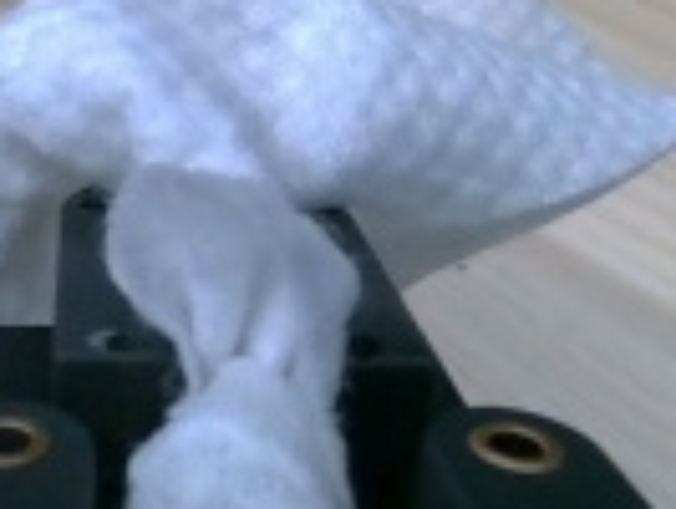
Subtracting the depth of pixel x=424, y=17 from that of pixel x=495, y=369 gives 8.7 cm.
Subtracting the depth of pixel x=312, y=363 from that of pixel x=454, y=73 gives 2.0 cm.
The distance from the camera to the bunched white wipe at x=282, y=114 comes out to 9.7 cm.
